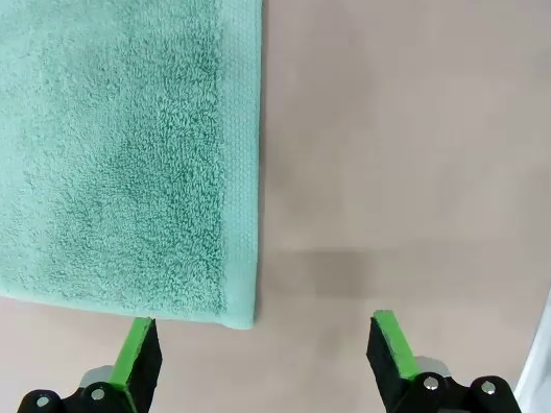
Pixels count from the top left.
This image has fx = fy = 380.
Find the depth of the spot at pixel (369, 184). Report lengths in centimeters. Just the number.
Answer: 17.2
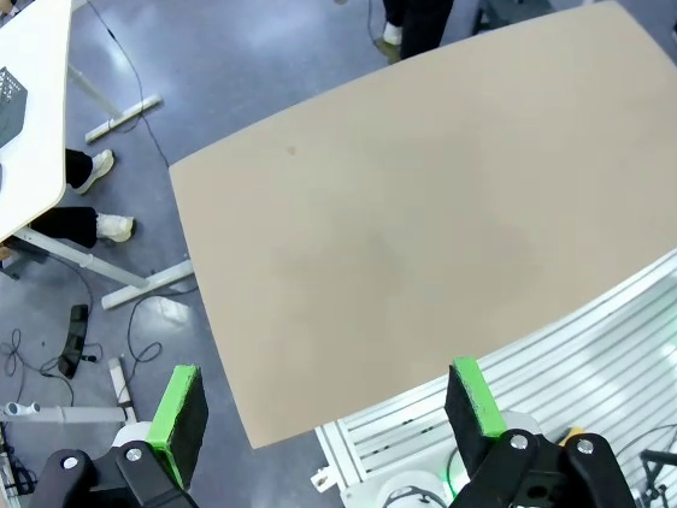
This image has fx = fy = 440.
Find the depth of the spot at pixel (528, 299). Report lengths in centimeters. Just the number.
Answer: 68.4
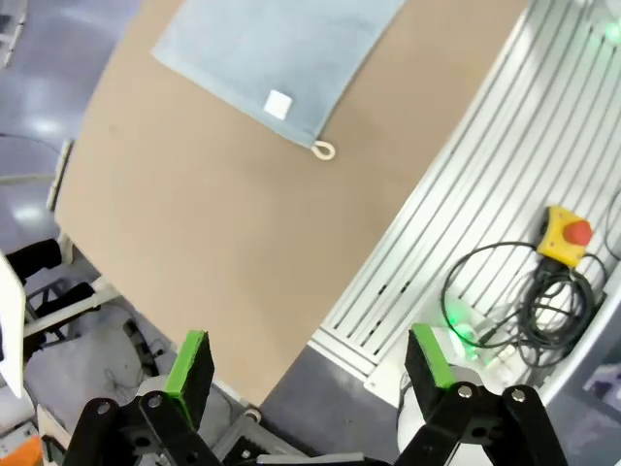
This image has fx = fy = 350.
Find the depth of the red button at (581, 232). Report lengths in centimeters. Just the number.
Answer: 40.3
